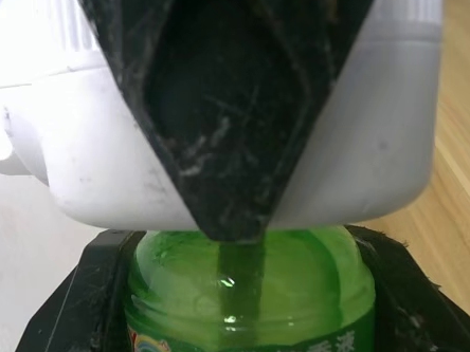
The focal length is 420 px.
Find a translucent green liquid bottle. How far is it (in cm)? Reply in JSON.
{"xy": [251, 335], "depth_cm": 5.7}
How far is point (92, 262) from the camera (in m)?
0.072
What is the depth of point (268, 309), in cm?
5.9
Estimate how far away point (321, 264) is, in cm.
6.4
